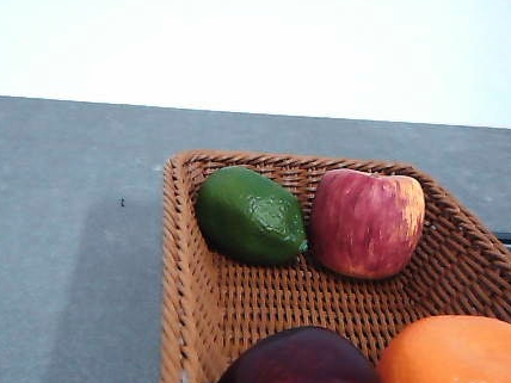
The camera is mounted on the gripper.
How wide is the green fruit, for grasping purposes?
=> 5.7 cm
the apple near (x=367, y=216), width
=> 6.7 cm
The green fruit, length end to end?
=> 8.2 cm
